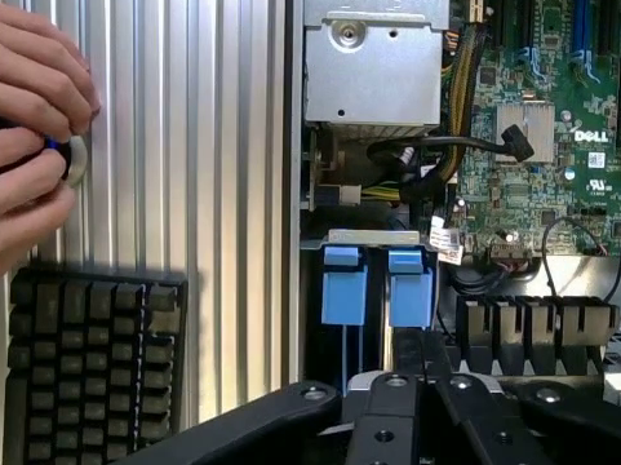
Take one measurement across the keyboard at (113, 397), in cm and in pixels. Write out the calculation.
Actual size ≈ 12.4 cm
Edge pixels: (5, 392), (178, 401)
Size in the image = √((178 − 5)² + (401 − 392)²) = 173 px
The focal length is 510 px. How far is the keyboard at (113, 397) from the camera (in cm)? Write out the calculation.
Depth = focal length × actual size / size in the image = 510 × 12.4 / 173 = 36.6 cm
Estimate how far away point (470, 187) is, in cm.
39.2
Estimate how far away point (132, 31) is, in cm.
39.0
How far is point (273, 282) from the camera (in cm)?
41.1
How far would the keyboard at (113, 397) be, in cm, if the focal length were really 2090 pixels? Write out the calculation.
Depth = focal length × actual size / size in the image = 2090 × 12.4 / 173 = 149.8 cm
